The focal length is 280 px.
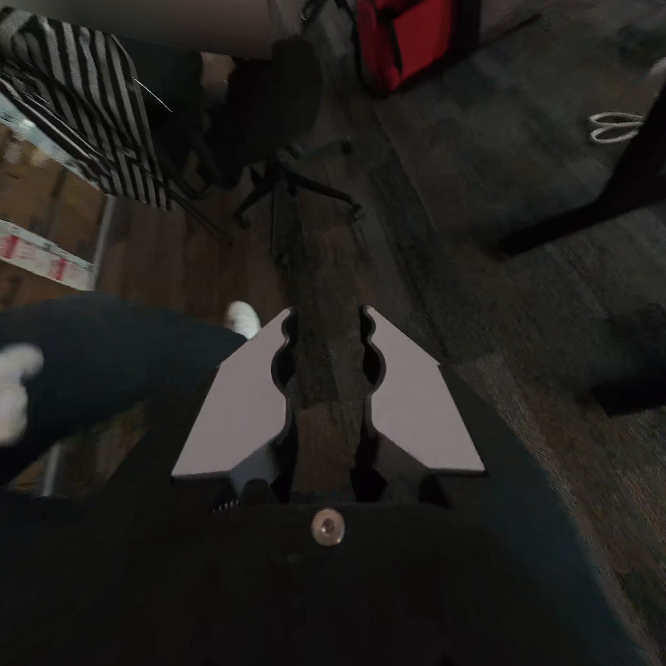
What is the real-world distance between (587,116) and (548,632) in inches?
57.75

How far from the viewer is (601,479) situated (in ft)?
2.087

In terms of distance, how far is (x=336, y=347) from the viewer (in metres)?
1.013

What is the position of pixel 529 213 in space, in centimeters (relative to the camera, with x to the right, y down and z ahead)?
(64.0, -39.0, 91.0)

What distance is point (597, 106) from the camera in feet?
3.121

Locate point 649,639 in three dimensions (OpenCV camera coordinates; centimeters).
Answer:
(60.7, 58.7, 53.5)

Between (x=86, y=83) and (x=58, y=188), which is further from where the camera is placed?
(x=58, y=188)

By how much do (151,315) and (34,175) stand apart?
247.1 centimetres

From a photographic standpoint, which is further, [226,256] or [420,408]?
[226,256]

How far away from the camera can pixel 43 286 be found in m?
1.632

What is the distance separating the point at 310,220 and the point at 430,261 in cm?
60.8

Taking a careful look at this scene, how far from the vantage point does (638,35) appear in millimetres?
985

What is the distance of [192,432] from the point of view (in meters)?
0.072

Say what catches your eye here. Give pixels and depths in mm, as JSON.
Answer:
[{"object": "striped cloth", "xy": [97, 108], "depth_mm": 756}, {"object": "dark trouser leg", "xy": [108, 353], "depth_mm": 278}, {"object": "red bag", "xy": [403, 39], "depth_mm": 1185}, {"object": "carpet", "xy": [504, 324], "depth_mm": 824}, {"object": "white shoe", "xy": [242, 319], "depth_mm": 1020}]

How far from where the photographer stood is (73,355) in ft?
0.832

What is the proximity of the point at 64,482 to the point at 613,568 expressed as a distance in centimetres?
192.2

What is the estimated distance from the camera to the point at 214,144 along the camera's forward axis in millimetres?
870
